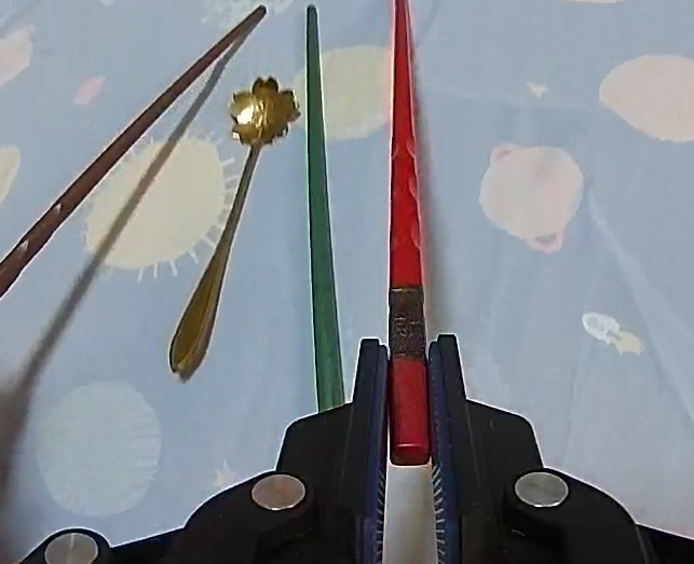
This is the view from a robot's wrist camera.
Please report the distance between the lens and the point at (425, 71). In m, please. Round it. That's 0.25 meters.
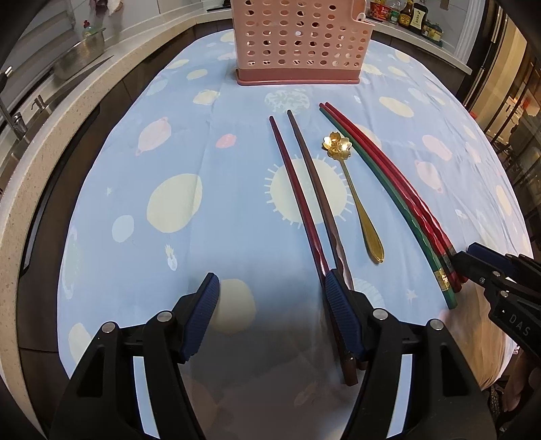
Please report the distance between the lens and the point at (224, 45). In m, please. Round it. That's 0.32 meters.
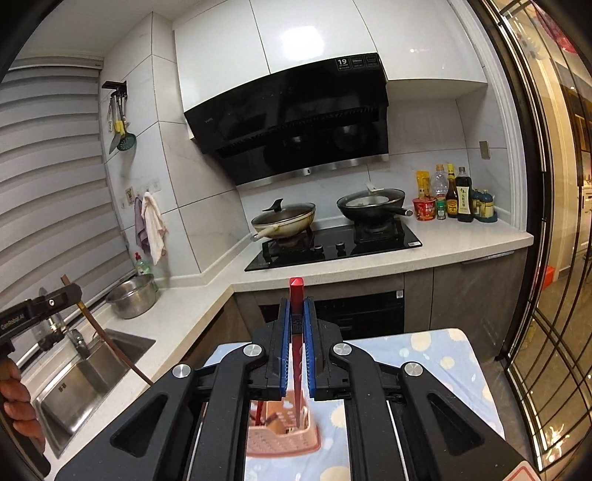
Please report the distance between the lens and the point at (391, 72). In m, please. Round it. That's 0.65 meters.
